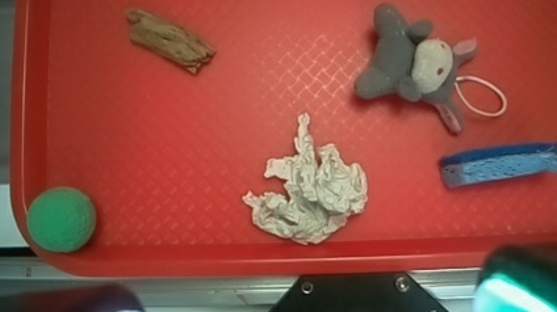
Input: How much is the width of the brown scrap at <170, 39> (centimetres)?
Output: 2.4 cm.
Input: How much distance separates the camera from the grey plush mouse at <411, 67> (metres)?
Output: 0.255 m.
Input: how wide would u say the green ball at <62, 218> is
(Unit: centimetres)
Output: 4.0 cm.
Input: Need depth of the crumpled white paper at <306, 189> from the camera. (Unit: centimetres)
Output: 26.7 cm.
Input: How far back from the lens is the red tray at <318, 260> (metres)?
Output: 0.264 m.
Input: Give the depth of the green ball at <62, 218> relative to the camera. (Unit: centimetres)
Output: 25.0 cm.
